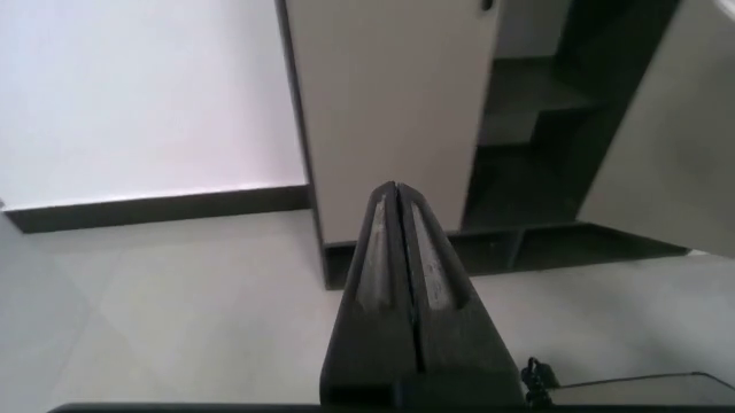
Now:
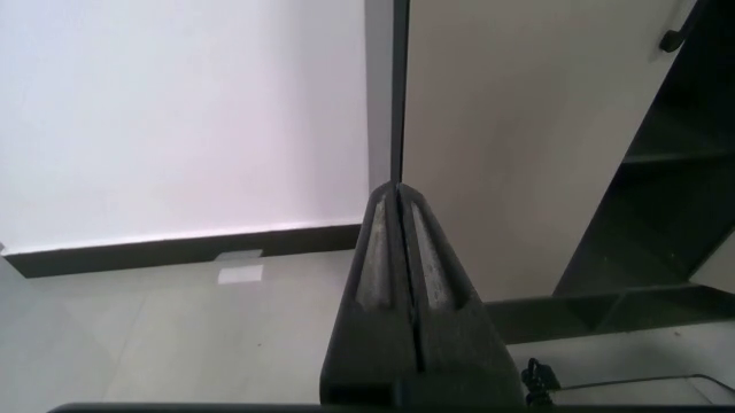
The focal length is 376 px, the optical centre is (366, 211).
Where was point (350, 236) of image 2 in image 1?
[304, 198]
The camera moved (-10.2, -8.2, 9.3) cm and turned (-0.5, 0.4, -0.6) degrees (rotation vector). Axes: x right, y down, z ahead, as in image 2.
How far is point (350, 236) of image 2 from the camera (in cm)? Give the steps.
Match in image 1: (304, 198)
Lens distortion: small
Without the rotation = (304, 198) rotated by (0.5, -0.4, 0.6) degrees = (301, 194)
Parallax in x = 301 - 350 = -49 px
Pixels from centre = 301 - 366 = -65 px
Depth = (focal length * move right - pixels from centre * move ahead) / parallax = (376 * (-10.2) - (-65) * 9.3) / (-49) = (-3835.2 - (-604.5)) / (-49) = -3230.7 / (-49) = 65.9 cm
